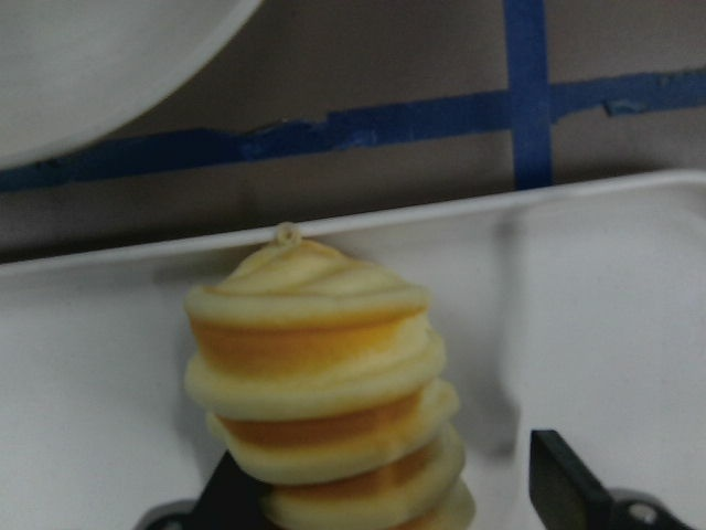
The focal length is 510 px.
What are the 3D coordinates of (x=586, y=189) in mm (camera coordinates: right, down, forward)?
(56, -18, 123)

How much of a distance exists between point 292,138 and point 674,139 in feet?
0.325

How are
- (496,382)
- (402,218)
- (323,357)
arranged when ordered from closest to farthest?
(323,357) → (402,218) → (496,382)

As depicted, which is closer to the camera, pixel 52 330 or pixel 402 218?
pixel 402 218

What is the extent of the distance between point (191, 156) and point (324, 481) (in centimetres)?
8.8

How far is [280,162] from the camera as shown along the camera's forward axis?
0.136m

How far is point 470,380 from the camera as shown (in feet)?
0.487

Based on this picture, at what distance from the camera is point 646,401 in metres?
0.149

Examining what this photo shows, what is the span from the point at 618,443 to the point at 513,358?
0.140 ft

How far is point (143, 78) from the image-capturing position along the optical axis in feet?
0.360

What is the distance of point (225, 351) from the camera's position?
10.5cm

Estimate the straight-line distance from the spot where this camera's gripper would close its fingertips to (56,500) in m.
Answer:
0.109

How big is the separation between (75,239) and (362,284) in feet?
0.286

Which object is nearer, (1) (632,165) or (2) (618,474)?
(1) (632,165)

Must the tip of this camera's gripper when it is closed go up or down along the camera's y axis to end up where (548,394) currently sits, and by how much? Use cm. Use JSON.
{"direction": "up", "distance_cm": 2.0}

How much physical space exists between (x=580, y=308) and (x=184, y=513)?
0.111 m

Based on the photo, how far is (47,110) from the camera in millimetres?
121

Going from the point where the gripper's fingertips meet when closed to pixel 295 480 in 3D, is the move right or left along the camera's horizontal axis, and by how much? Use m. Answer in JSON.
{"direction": "left", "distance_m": 0.024}

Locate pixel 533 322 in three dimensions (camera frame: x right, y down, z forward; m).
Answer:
(0.050, 0.016, 0.143)

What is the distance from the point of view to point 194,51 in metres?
0.100

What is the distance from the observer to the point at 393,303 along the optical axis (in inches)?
4.15

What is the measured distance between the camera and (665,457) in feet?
0.502

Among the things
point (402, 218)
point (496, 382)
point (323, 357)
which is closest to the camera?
point (323, 357)

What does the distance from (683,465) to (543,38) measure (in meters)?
0.130

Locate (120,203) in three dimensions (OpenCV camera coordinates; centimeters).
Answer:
(-6.4, -1.7, 14.0)

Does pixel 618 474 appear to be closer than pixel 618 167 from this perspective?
No

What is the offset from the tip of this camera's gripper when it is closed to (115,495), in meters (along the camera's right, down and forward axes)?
(-0.088, 0.015, 0.002)
